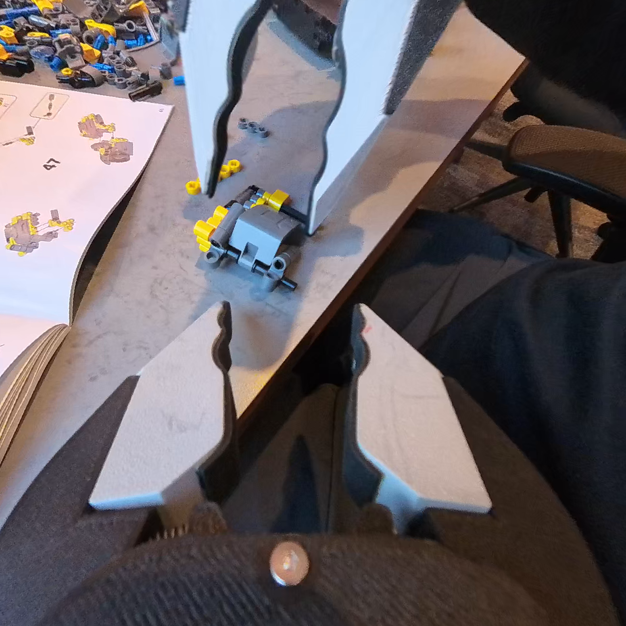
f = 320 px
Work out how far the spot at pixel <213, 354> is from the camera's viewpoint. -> 9.7 cm
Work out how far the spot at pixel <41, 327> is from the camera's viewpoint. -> 13.3 cm
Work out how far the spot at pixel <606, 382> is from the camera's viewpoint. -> 13.1 cm
